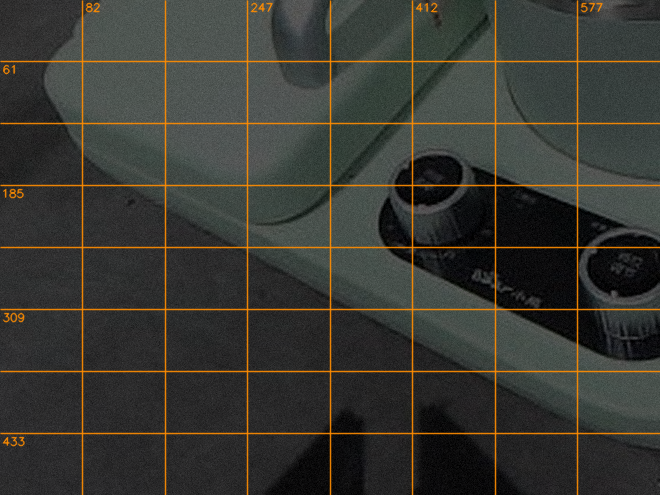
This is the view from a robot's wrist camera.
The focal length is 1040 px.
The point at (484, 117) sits 43.2 centimetres from the camera.
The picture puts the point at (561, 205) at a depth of 38.9 centimetres.
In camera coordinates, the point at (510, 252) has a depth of 38.3 centimetres.
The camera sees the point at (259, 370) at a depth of 45.8 centimetres.
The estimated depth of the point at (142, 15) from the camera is 49.9 centimetres.
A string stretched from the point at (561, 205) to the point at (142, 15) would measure 22.8 centimetres.
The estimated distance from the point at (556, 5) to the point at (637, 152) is 6.9 centimetres.
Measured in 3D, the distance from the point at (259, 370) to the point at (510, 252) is 13.3 centimetres.
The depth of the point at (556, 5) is 34.2 centimetres.
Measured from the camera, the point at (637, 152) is 37.7 centimetres away.
